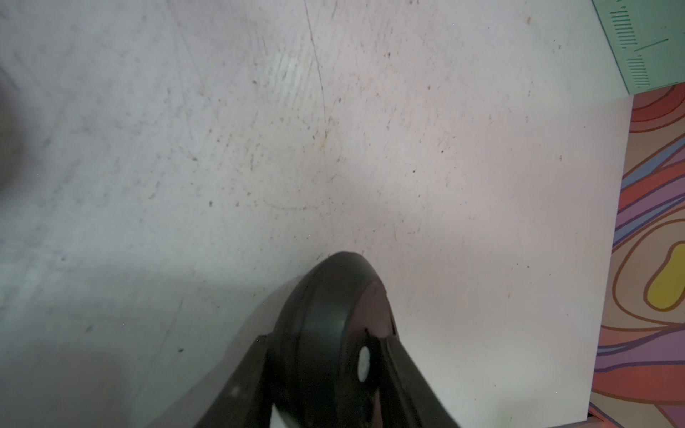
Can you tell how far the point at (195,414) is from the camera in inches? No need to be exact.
Looks like 4 in.
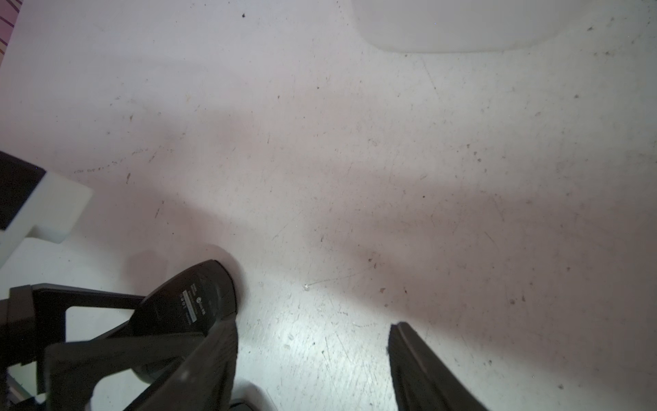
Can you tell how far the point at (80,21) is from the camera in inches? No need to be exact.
Looks like 12 in.
